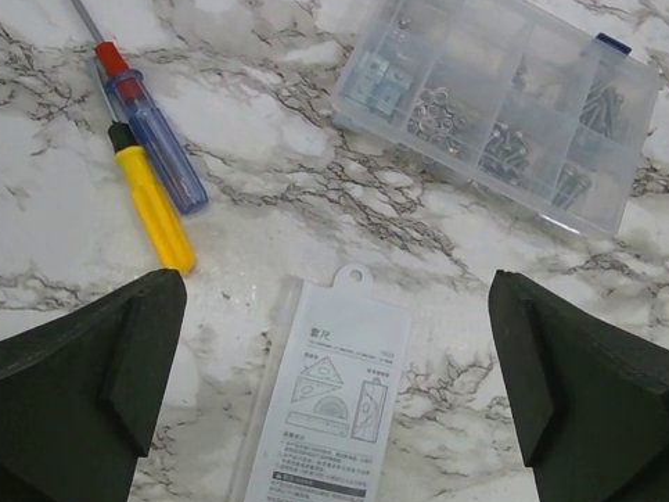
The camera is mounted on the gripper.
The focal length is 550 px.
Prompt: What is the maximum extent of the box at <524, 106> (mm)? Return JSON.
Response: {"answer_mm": 204}

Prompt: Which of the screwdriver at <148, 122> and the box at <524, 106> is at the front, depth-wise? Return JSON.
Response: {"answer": "screwdriver"}

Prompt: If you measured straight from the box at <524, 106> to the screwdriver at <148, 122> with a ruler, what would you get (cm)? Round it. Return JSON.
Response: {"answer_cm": 25}

